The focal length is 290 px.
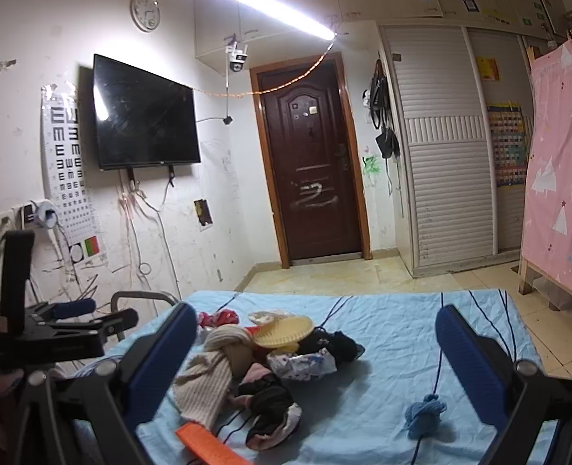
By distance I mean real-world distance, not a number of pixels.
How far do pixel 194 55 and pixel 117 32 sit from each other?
0.973 meters

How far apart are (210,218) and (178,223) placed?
0.461 m

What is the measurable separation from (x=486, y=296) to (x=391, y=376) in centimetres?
21.3

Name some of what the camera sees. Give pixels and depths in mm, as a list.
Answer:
- orange box (222, 460): 160 mm

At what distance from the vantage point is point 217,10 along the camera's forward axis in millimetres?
1836

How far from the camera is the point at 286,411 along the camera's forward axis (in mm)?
207

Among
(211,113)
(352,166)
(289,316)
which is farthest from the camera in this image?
(352,166)

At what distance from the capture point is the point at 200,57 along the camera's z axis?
2002 millimetres

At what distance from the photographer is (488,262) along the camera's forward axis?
6.280 ft

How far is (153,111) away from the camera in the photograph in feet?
4.586

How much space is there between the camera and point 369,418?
0.684 feet

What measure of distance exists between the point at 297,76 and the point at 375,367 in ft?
9.240

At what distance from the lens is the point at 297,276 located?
2.658 metres

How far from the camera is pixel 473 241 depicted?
75.86 inches

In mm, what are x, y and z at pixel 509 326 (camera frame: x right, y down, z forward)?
(271, 118, 259)

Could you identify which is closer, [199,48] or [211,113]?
[199,48]

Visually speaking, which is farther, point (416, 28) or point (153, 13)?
point (416, 28)

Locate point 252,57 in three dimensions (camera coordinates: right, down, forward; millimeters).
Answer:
(-340, -1559, 2223)
